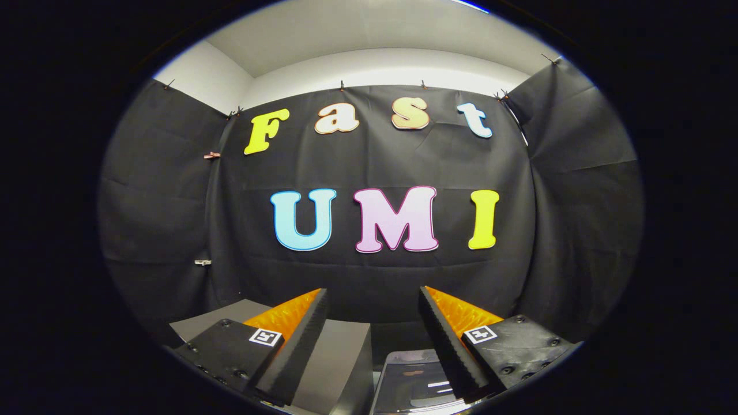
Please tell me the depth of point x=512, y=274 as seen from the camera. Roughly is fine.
608 millimetres.
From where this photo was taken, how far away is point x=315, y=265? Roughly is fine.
658 millimetres.
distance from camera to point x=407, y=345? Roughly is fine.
637 millimetres.
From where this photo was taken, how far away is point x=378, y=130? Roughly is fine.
636 millimetres.
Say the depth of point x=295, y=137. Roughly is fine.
654 millimetres.
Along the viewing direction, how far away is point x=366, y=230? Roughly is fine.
648 millimetres.
